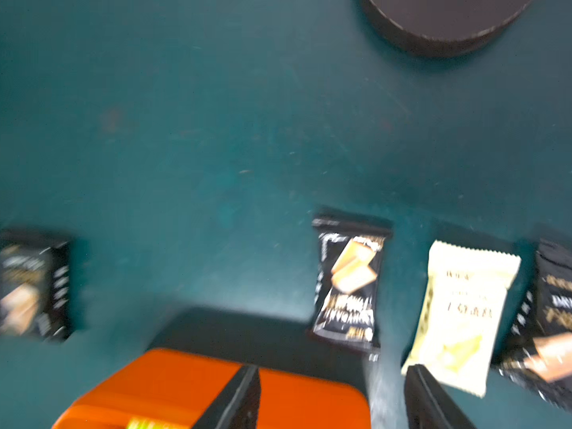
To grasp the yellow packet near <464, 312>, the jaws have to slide right.
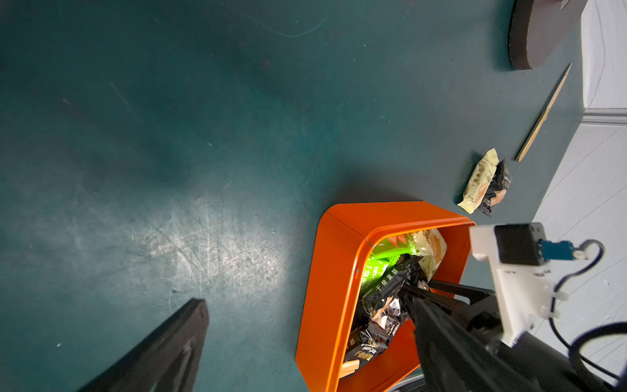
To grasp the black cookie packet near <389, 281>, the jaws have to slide right.
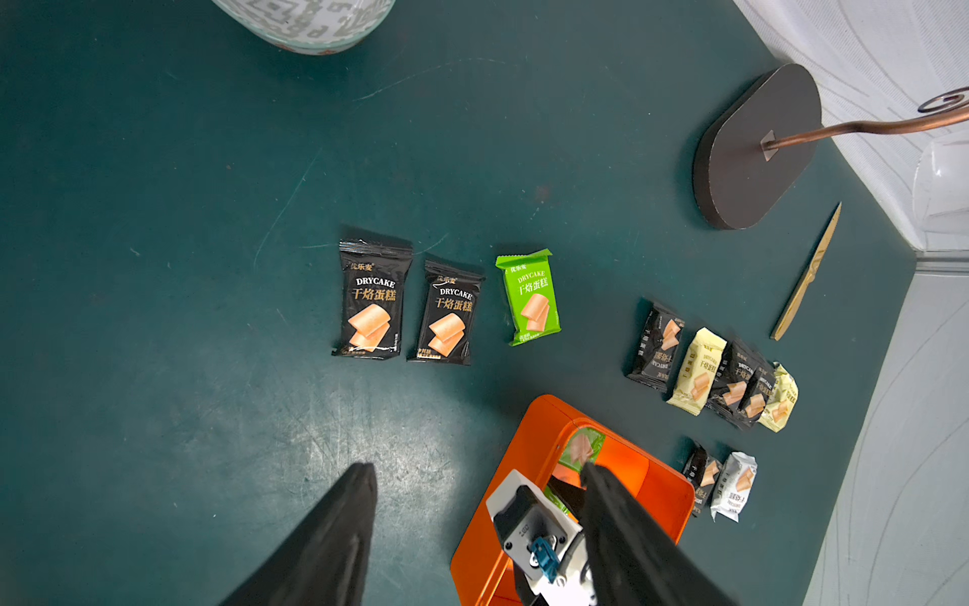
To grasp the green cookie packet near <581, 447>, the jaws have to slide right.
